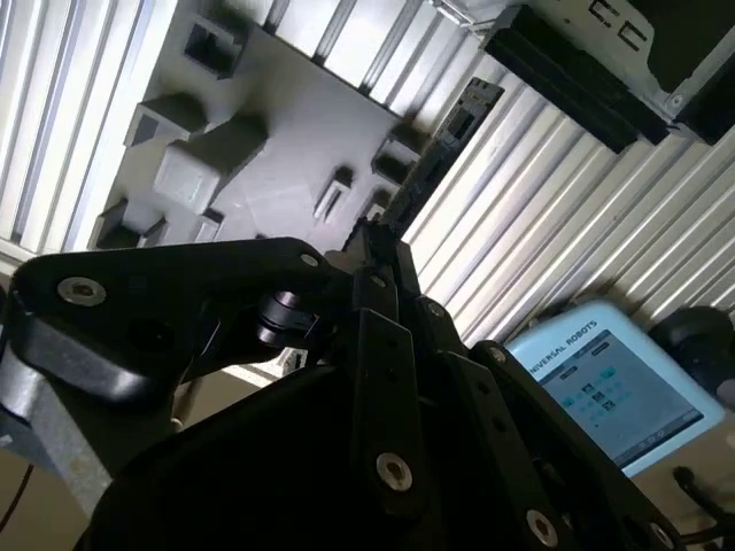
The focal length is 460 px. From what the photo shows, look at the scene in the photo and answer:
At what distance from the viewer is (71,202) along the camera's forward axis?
375 millimetres

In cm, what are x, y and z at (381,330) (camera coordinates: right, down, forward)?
(0.3, 1.2, 9.6)

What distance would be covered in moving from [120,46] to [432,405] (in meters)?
0.35

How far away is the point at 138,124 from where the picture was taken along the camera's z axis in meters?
0.31

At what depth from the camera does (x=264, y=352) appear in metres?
0.11

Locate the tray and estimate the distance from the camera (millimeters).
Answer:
(288, 127), 342 millimeters

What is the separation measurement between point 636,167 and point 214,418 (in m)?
0.39

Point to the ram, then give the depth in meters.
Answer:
(442,142), 0.151 meters

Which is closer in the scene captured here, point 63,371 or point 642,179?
point 63,371

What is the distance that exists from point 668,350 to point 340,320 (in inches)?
17.86

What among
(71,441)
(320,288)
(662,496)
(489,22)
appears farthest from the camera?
(662,496)

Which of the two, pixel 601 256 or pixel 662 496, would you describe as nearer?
pixel 601 256

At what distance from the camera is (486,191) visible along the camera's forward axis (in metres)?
0.37

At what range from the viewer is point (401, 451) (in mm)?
67

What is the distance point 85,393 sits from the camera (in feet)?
0.21

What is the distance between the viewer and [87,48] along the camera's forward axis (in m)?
0.32

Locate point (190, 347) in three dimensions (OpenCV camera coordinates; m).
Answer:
(-0.028, 0.012, 0.072)

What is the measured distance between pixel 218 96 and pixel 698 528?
237.2 centimetres

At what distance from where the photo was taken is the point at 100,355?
6.3 cm
